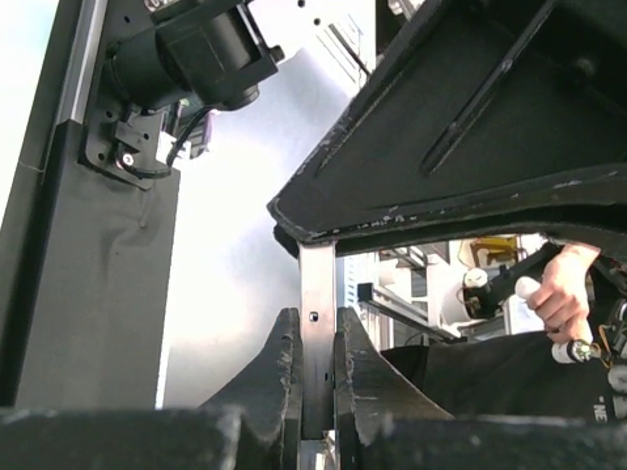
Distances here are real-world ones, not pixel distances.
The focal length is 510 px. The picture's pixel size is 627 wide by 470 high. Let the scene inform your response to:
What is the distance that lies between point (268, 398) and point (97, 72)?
430 mm

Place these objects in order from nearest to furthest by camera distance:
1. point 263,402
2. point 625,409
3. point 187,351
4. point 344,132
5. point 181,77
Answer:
1. point 263,402
2. point 344,132
3. point 181,77
4. point 187,351
5. point 625,409

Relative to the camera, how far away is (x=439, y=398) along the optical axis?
0.99m

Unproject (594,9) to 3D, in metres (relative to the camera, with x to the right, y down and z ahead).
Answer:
(0.059, -0.047, 0.106)

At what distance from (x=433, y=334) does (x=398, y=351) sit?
84mm

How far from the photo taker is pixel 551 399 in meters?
0.92

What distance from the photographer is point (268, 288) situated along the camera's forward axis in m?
0.61

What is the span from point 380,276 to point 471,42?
2.606ft

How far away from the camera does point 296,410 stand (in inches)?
3.11

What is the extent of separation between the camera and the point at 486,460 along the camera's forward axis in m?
0.03

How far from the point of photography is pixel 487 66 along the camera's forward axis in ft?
0.39

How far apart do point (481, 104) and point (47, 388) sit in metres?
0.36

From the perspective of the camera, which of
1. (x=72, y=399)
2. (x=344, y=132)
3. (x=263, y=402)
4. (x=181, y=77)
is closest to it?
(x=263, y=402)

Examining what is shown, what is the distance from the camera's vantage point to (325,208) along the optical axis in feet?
0.37

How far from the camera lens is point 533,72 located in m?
0.12

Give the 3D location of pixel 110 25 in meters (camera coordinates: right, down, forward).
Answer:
(-0.179, -0.184, 0.461)

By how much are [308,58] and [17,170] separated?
534 millimetres

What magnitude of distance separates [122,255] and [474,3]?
1.245 ft

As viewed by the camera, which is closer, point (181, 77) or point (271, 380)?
point (271, 380)

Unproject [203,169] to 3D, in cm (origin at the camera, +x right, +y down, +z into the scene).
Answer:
(-11.7, -6.9, 55.2)

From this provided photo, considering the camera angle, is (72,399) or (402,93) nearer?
(402,93)

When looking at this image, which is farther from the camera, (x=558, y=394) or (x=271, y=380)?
(x=558, y=394)

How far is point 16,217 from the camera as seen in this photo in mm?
367
